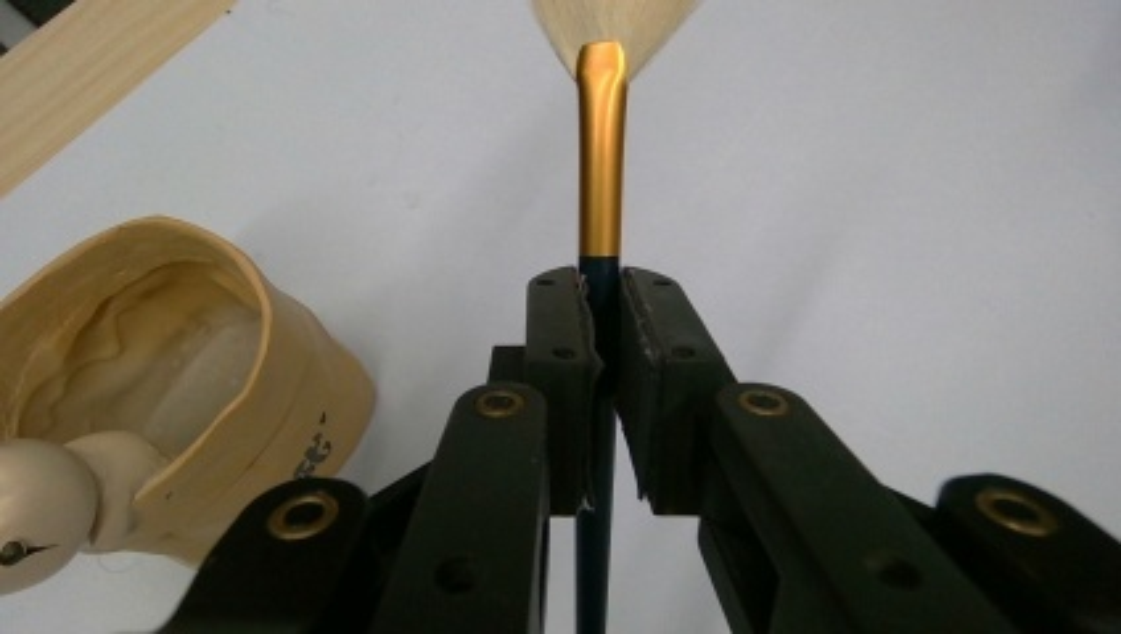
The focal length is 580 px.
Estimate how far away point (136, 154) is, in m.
0.237
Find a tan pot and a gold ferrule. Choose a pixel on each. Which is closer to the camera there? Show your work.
Tan pot: pixel (162, 350), depth ≈ 18.2 cm
Gold ferrule: pixel (601, 64), depth ≈ 9.3 cm
Comparison: 9.3 < 18.2
Answer: gold ferrule
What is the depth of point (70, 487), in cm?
10.6
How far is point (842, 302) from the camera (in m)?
0.207
